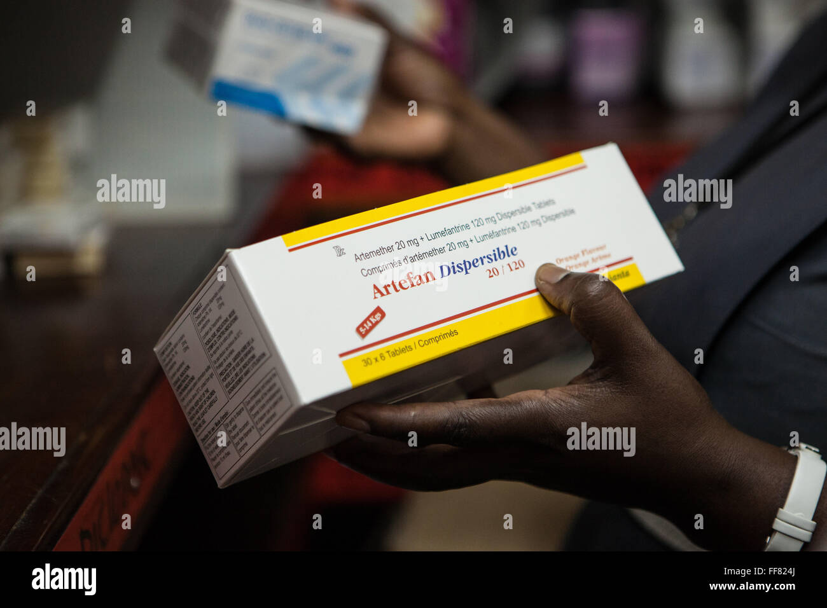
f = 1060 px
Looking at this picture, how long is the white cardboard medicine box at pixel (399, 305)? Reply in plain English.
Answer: End to end, the white cardboard medicine box at pixel (399, 305) spans about 20.5cm.
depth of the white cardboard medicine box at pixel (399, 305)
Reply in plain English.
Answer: Along the camera's viewing axis, the white cardboard medicine box at pixel (399, 305) is 42.2cm out.
